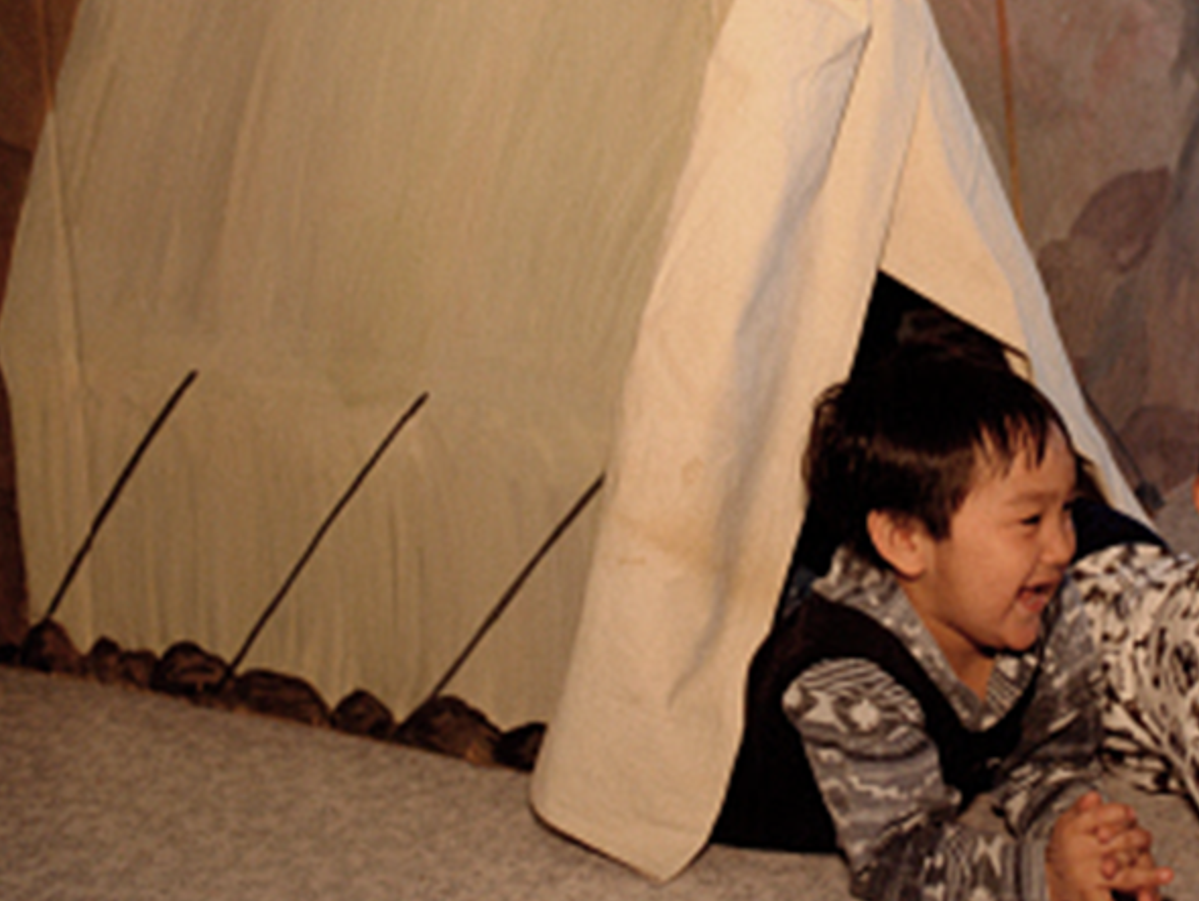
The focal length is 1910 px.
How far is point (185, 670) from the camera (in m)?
2.13
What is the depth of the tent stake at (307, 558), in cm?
200.8
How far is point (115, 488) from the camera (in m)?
2.16
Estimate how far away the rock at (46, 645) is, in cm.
225.0
